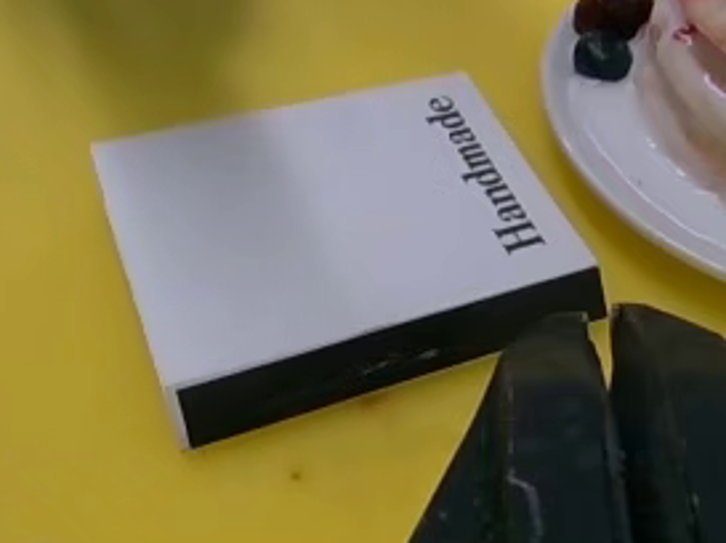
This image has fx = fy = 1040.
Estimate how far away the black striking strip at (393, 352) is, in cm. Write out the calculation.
Real size ~ 8.4 cm
Opposite edges: (185, 419), (601, 287)
Size in pixels = sqrt((601 - 185)**2 + (419 - 287)**2) = 436 px
Distance = focal length * real size / size in pixels = 1040 * 8.4 / 436 = 20.0 cm
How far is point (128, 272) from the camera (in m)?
0.19
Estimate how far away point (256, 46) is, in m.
0.25
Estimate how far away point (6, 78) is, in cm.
23.5
